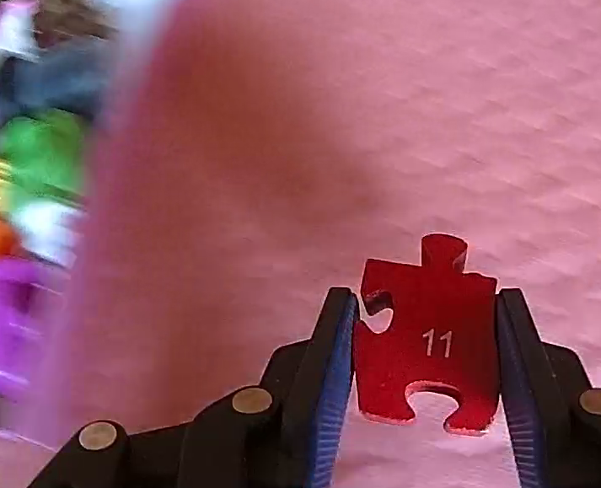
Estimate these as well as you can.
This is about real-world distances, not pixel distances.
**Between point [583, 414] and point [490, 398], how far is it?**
1.2 inches.

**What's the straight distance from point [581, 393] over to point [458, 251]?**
2.0 inches.

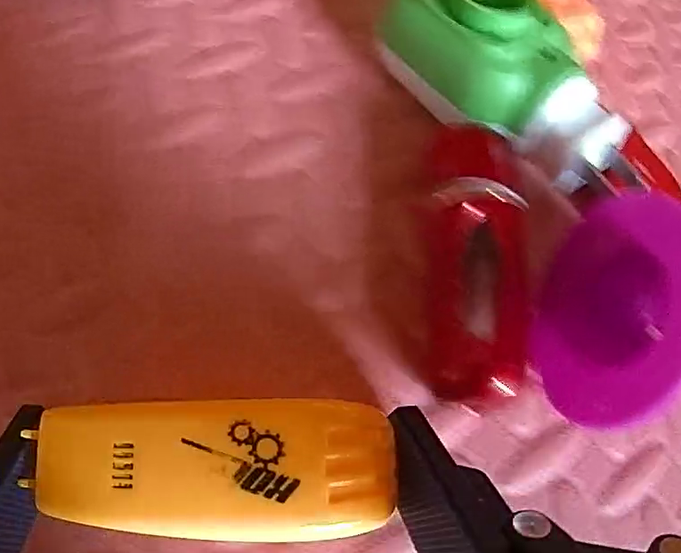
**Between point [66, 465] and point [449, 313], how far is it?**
3.4 inches.

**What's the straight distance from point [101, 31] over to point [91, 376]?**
5.0 inches.

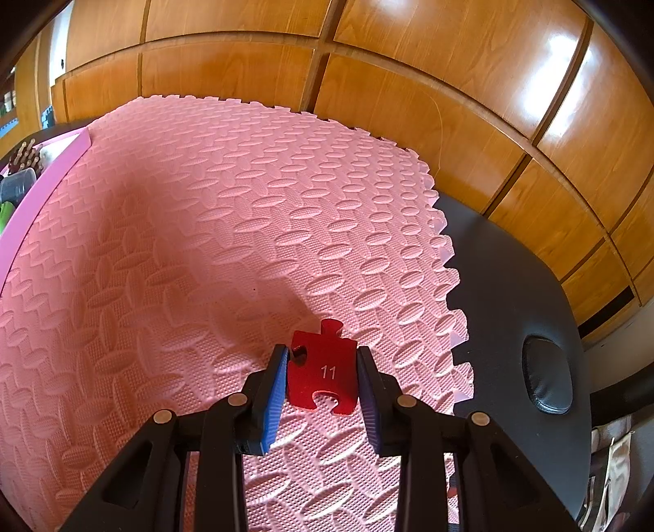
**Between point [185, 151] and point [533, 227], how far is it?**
24.8 inches.

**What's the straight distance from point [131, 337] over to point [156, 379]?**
1.1 inches.

